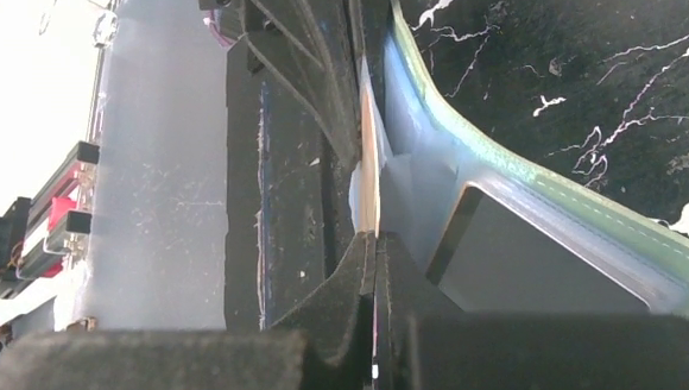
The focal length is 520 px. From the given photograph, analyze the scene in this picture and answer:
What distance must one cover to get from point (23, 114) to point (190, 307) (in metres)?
1.258

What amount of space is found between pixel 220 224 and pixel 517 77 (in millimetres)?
288

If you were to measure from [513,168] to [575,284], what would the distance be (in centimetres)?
9.4

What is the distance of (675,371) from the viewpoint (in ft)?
0.100

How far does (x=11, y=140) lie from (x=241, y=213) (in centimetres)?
140.3

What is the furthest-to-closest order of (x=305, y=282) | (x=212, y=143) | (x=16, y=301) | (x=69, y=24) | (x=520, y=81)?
1. (x=16, y=301)
2. (x=69, y=24)
3. (x=212, y=143)
4. (x=305, y=282)
5. (x=520, y=81)

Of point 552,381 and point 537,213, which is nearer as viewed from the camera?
point 552,381

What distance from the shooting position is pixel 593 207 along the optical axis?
12.6 centimetres

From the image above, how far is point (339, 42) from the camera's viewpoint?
0.170 m

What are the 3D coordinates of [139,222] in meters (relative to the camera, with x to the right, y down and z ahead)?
(-0.228, 0.031, 0.597)

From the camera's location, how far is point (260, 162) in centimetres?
41.2

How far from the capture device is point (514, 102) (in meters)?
0.241

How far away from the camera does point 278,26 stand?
19.3 cm

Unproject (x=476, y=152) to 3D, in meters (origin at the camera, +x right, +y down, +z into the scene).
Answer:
(0.037, -0.012, 0.140)

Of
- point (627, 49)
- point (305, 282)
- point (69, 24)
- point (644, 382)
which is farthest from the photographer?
point (69, 24)

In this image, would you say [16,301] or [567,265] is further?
[16,301]

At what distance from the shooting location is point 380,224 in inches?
5.94

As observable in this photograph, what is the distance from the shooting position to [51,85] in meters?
1.173

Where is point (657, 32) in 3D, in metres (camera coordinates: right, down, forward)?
(0.126, -0.065, 0.194)

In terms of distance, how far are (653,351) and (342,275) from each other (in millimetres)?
78

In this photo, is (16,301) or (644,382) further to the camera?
(16,301)

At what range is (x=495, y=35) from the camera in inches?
10.13

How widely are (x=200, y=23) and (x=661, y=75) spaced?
19.86 inches
